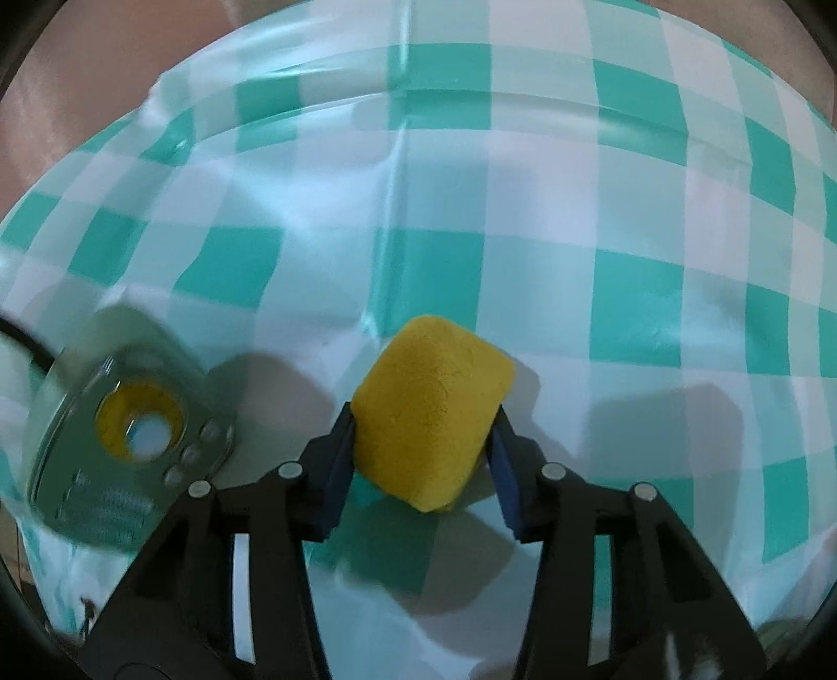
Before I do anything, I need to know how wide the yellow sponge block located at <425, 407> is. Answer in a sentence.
For the yellow sponge block located at <425, 407>, the width is 47 mm.

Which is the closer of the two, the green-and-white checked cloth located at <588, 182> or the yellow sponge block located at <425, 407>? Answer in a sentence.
Comparing the green-and-white checked cloth located at <588, 182> and the yellow sponge block located at <425, 407>, the smaller distance from the camera belongs to the yellow sponge block.

